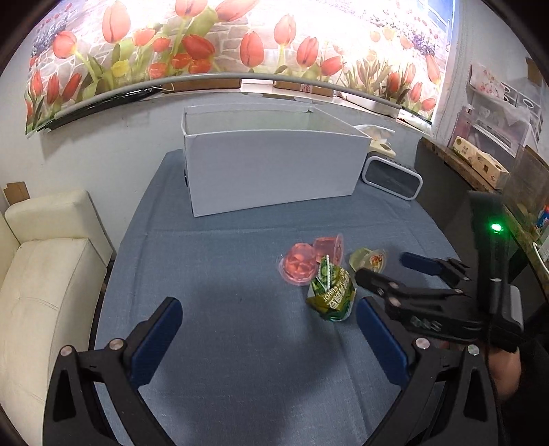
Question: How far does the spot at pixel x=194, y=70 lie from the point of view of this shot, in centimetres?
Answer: approx. 35.9 cm

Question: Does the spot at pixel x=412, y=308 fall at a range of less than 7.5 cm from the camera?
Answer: no

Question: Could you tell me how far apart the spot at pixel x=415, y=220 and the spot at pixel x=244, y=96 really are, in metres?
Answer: approx. 0.496 m

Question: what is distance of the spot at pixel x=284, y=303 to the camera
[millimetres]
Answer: approx. 207 mm

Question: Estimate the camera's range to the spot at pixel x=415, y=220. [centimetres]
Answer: approx. 34.8 cm

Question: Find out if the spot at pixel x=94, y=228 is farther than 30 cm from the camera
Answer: yes

